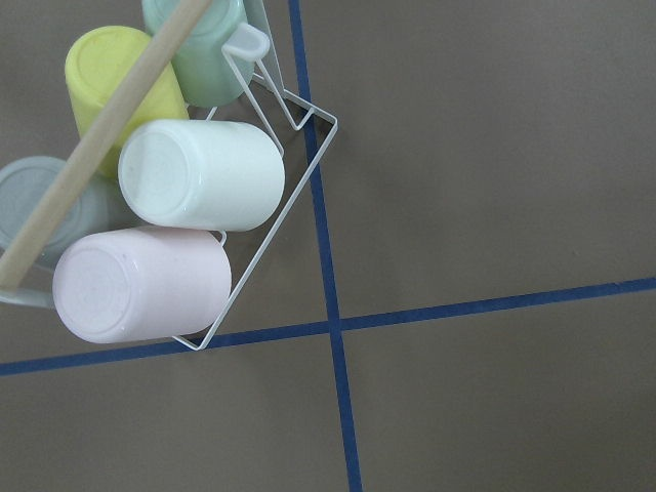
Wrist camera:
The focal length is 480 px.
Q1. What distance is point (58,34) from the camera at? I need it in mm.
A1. 453 mm

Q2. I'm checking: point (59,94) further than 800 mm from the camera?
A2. No

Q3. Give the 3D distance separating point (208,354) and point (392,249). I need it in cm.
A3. 17.7 cm

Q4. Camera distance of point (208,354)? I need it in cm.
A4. 39.7 cm

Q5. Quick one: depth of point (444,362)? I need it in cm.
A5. 38.9 cm

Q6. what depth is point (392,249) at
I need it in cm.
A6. 40.5 cm

